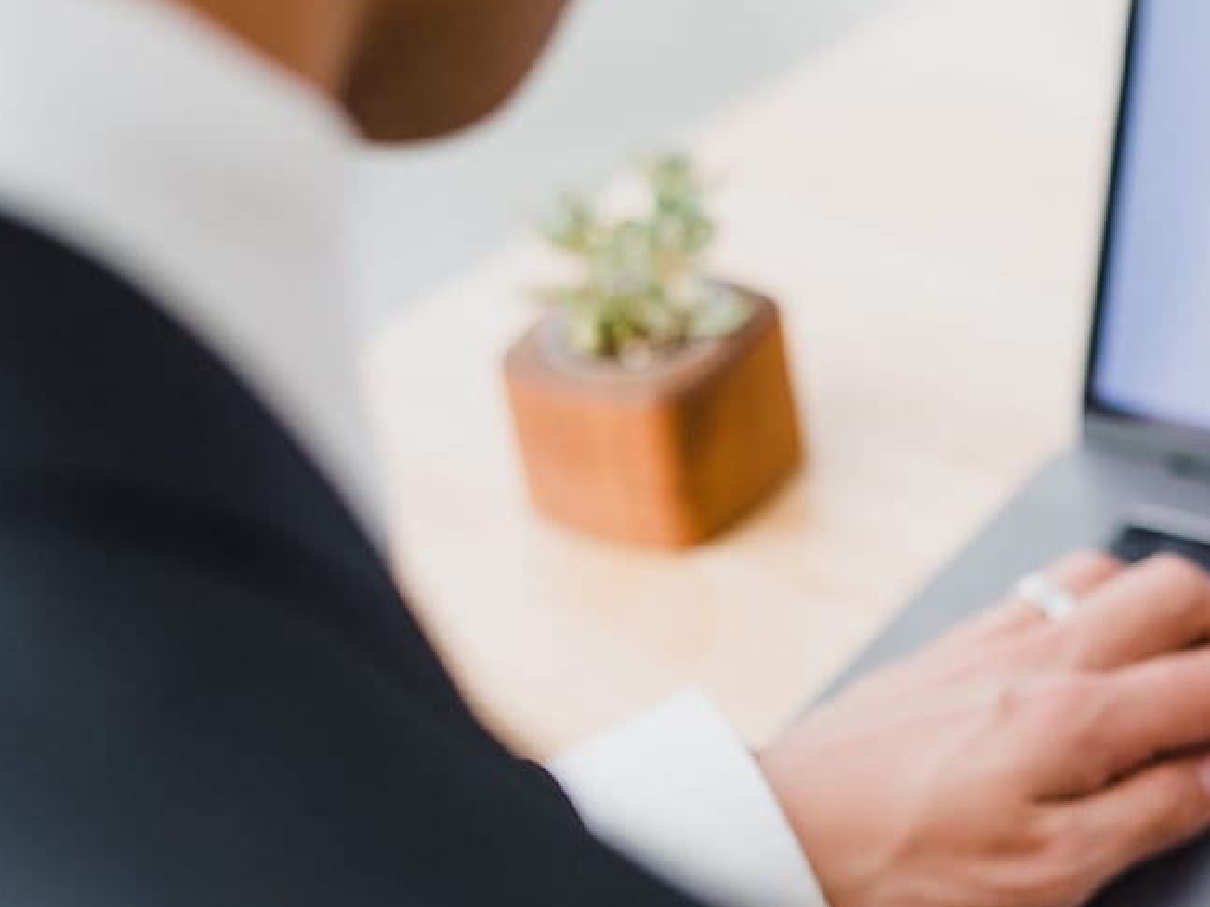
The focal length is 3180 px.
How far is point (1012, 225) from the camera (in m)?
1.146
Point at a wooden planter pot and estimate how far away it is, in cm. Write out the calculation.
Pixel: (655, 432)
Opposite edges: (521, 443), (800, 420)
Size in the image = √((800 − 521)² + (443 − 420)²) = 280 px
Actual size ≈ 8.6 cm
Distance = focal length × actual size ÷ size in the image = 3180 × 8.6 ÷ 280 = 97.7 cm
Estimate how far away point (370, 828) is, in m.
0.499
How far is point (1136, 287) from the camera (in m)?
0.950
